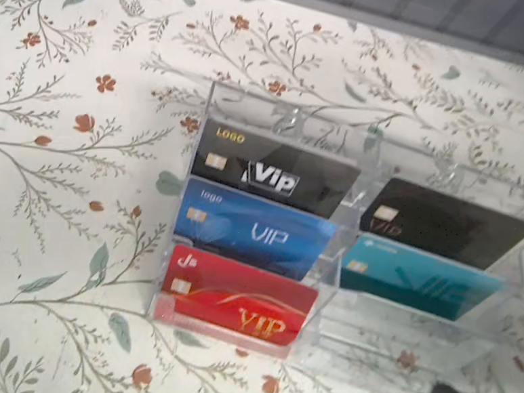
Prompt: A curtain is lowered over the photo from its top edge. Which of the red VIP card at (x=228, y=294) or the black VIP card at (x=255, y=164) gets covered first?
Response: The black VIP card

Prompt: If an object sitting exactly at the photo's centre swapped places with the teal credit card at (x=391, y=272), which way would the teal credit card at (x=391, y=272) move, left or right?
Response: Left

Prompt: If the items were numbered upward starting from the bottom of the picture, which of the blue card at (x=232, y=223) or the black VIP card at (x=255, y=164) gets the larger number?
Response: The black VIP card

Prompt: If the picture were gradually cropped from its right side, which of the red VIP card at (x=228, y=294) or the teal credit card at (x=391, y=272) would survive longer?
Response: The red VIP card

